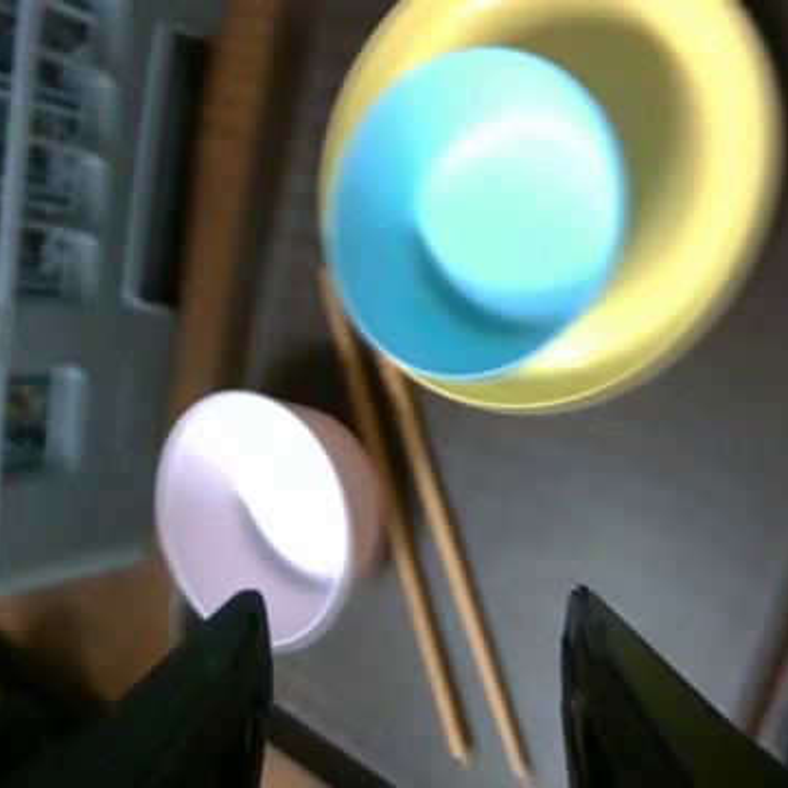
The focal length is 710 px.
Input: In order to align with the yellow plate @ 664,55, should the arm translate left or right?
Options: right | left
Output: right
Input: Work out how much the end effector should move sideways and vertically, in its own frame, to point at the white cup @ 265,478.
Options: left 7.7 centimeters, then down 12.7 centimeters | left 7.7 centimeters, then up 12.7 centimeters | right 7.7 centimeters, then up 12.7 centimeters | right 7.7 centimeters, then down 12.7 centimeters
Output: left 7.7 centimeters, then down 12.7 centimeters
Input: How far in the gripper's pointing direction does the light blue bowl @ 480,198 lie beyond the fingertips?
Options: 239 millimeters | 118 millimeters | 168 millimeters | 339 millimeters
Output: 239 millimeters
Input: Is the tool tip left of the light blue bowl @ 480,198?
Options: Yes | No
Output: Yes
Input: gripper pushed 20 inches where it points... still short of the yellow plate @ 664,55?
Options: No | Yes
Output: No
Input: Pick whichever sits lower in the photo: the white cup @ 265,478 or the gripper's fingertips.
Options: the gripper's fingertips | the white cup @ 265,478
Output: the gripper's fingertips
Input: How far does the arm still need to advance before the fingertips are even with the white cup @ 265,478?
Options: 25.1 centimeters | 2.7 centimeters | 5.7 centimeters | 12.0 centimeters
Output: 25.1 centimeters
